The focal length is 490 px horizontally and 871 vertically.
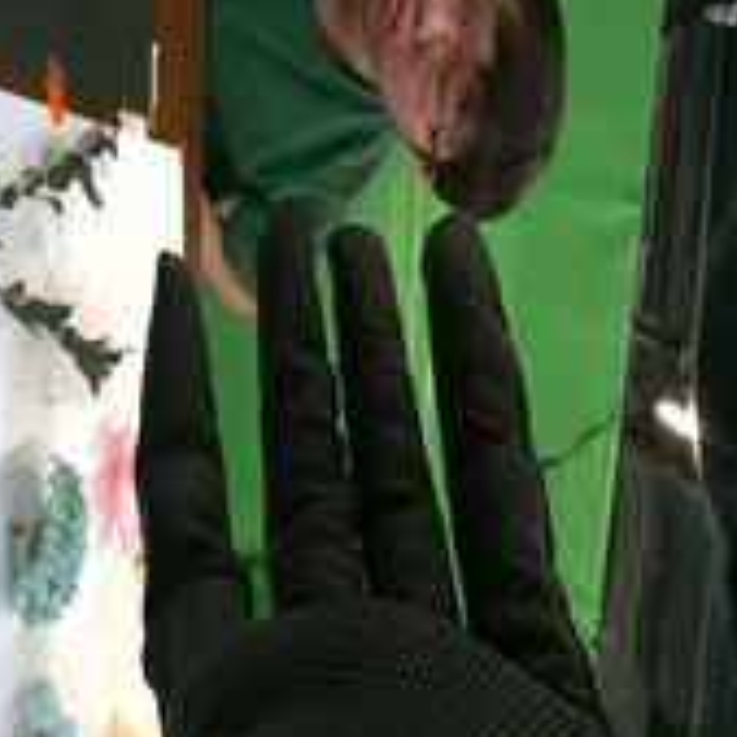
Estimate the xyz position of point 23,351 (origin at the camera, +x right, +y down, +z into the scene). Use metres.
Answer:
(-0.166, -0.005, 0.234)

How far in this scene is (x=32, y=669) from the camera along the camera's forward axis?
250 millimetres

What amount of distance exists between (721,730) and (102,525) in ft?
8.297

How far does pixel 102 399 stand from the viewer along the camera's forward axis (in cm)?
31.2

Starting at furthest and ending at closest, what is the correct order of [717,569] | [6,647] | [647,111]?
[717,569] → [647,111] → [6,647]

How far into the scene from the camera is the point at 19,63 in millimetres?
222

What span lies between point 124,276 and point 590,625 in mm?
1553

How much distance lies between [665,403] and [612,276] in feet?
4.375

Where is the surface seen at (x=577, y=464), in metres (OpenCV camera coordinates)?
(0.644, 0.166, 1.515)

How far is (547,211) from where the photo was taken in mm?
1458

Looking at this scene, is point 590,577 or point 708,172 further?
point 708,172

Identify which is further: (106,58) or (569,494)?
(569,494)

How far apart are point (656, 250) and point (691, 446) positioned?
67.9 cm

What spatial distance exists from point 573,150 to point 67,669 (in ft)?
4.774

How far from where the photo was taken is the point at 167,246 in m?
0.415

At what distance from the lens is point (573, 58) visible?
1397 mm

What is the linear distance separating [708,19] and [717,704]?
1.800m

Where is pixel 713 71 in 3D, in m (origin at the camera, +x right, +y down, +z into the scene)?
(1.658, -0.803, 2.360)

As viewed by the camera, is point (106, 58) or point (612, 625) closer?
point (106, 58)

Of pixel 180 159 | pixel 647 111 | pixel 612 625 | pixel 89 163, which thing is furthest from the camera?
pixel 612 625

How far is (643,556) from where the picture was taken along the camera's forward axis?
2607 mm

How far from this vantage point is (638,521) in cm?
265.5

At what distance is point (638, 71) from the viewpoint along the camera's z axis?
4.597 ft
